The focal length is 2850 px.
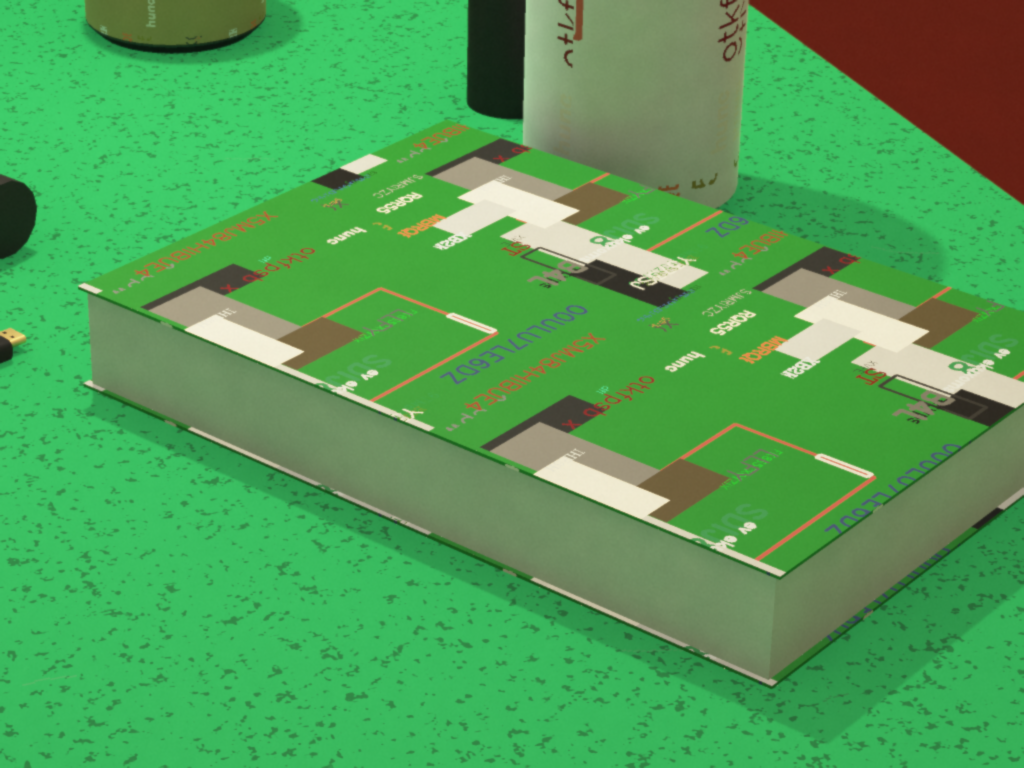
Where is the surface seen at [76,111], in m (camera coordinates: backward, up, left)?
(-0.977, 0.093, 0.149)

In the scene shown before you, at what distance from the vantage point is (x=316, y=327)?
0.766m

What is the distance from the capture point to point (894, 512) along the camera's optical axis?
70.1cm

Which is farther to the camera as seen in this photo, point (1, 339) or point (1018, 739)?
point (1, 339)

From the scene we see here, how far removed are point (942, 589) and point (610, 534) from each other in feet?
0.290

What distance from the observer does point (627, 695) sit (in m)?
0.670

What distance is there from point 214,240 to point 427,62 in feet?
0.751

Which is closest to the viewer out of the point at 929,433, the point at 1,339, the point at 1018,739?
the point at 1018,739

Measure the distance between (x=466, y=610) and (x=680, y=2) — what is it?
0.240 m

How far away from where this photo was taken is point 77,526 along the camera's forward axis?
73.3 centimetres

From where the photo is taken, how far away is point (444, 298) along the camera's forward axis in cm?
78.4

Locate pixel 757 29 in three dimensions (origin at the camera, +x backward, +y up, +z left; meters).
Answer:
(-1.059, 0.132, -0.091)

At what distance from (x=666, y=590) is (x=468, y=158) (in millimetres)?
224

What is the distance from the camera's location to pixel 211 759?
0.644 metres

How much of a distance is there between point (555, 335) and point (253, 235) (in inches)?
4.12

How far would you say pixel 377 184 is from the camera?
33.49 inches

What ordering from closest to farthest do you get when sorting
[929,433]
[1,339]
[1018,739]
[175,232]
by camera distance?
[1018,739] < [929,433] < [1,339] < [175,232]

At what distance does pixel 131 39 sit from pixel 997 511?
0.412 m

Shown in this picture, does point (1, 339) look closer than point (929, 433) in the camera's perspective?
No

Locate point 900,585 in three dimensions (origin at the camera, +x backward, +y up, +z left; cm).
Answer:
(-71.4, -5.0, -9.7)

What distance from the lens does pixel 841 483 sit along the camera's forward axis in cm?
69.7

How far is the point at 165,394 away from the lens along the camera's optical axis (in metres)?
0.781

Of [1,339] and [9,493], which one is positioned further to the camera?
[1,339]
